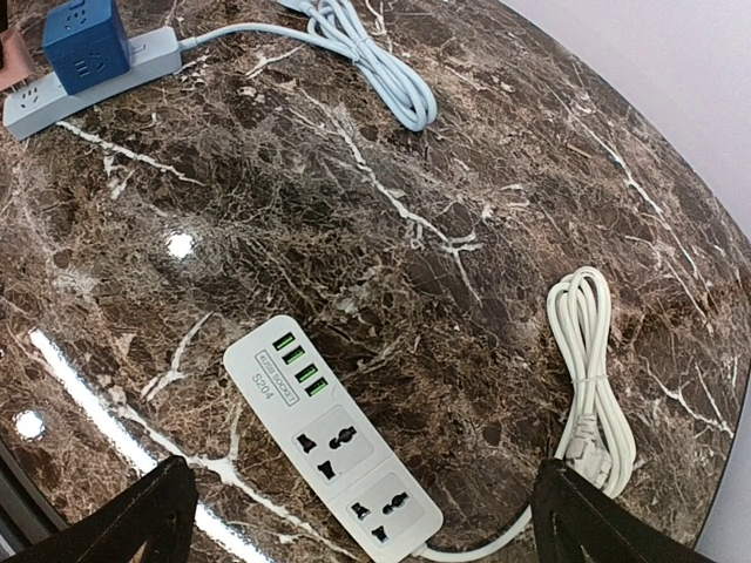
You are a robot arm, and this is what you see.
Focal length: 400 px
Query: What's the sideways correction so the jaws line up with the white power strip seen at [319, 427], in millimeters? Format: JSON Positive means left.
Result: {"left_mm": 25}
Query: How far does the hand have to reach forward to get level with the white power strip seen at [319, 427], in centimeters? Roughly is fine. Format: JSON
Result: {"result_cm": 9}
